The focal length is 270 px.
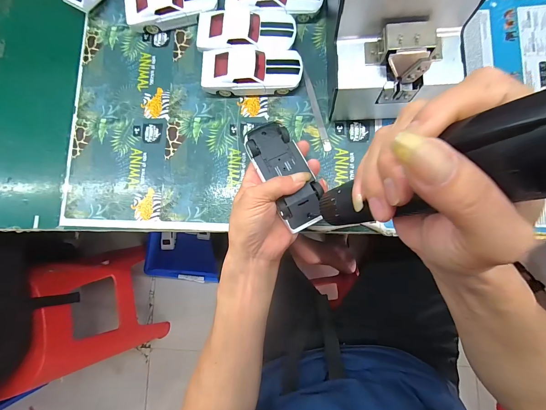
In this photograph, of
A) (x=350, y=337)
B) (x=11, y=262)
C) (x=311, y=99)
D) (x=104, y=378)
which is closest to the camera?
(x=311, y=99)

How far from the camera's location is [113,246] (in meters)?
1.023

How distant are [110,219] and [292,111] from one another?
0.944ft

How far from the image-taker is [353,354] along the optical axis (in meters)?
0.423

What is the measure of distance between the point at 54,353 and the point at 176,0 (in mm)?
801

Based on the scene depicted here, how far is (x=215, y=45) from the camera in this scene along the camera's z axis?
0.347 metres

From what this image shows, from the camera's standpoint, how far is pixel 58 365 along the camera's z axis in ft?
2.185

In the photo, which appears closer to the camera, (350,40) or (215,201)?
(350,40)

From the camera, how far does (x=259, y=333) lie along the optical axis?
0.306 m

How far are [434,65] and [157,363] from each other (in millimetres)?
1312

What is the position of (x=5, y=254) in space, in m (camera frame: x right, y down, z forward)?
(-0.574, 0.105, 0.574)

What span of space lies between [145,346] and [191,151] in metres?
1.040

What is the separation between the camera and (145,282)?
3.533ft

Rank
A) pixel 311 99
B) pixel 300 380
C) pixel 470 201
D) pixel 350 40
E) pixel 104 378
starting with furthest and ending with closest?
pixel 104 378 > pixel 300 380 > pixel 311 99 > pixel 350 40 > pixel 470 201

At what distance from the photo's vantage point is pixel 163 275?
102.2cm

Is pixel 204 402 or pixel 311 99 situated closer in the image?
pixel 204 402

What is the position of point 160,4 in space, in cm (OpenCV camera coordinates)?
(-14.9, -26.7, 35.7)

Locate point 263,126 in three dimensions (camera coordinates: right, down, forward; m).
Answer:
(-0.011, -0.091, 0.312)

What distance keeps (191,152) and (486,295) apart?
0.341 m

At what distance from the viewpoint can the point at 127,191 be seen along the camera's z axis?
1.207 ft

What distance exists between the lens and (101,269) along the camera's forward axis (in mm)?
836

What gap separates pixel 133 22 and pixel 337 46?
0.948ft

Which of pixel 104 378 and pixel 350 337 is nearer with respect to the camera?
pixel 350 337
